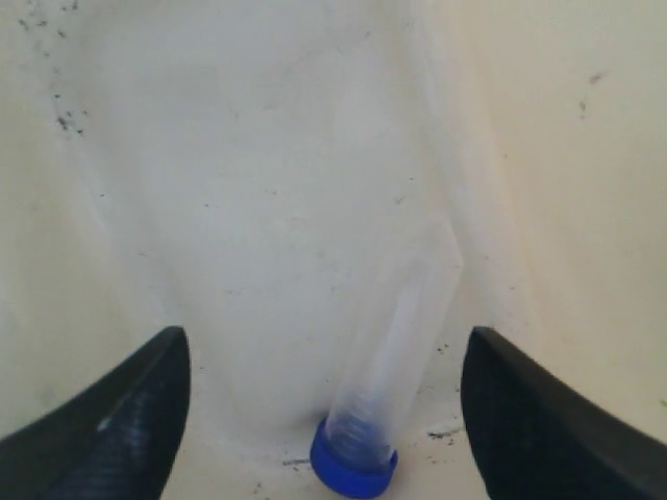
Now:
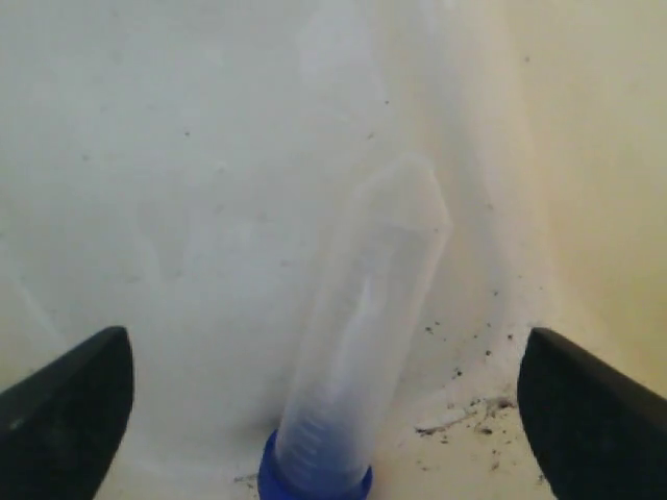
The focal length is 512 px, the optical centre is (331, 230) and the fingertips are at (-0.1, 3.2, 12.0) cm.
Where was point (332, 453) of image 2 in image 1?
[372, 430]
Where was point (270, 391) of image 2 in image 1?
[318, 390]
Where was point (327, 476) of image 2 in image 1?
[367, 450]
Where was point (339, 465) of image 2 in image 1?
[376, 440]
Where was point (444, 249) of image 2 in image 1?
[457, 283]
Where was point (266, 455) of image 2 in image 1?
[317, 438]
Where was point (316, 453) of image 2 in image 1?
[360, 430]
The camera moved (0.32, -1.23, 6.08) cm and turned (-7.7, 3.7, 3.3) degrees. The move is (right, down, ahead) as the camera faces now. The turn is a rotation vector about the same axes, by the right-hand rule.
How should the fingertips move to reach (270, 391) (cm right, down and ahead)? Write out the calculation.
In image 1: (318, 390)
Lens distortion: small
With the camera's turn undone = (318, 390) rotated by (7.7, -3.7, -3.3) degrees = (293, 319)
Disparity in y = 319 - 391 = -72 px
Pixels from centre = 319 - 230 = 89 px
Depth = (focal length * move down - pixels from centre * move ahead) / disparity = (512 * (-1.23) - 89 * 6.08) / (-72) = (-629.76 - 541.12) / (-72) = -1170.88 / (-72) = 16.3 cm
Right of the camera = (x - centre x) * depth / focal length = (270 - 331) * 16.3 / 512 = -1.9 cm
Down from the camera = (y - centre y) * depth / focal length = (391 - 230) * 16.3 / 512 = 5.1 cm
Offset = (right, down, depth) - fingertips = (-1.9, 5.1, 16.3) - (-0.1, 3.2, 12.0) = (-1.8, 1.9, 4.3) cm
Between the fingers? no
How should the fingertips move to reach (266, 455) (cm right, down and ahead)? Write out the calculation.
In image 1: (317, 438)
Lens distortion: small
With the camera's turn undone = (317, 438) rotated by (7.7, -3.7, -3.3) degrees = (295, 363)
Disparity in y = 363 - 455 = -92 px
Pixels from centre = 363 - 230 = 133 px
Depth = (focal length * move down - pixels from centre * move ahead) / disparity = (512 * (-1.23) - 133 * 6.08) / (-92) = (-629.76 - 808.64) / (-92) = -1438.4 / (-92) = 15.6 cm
Right of the camera = (x - centre x) * depth / focal length = (266 - 331) * 15.6 / 512 = -2.0 cm
Down from the camera = (y - centre y) * depth / focal length = (455 - 230) * 15.6 / 512 = 6.9 cm
Offset = (right, down, depth) - fingertips = (-2.0, 6.9, 15.6) - (-0.1, 3.2, 12.0) = (-1.9, 3.7, 3.6) cm
Between the fingers? no
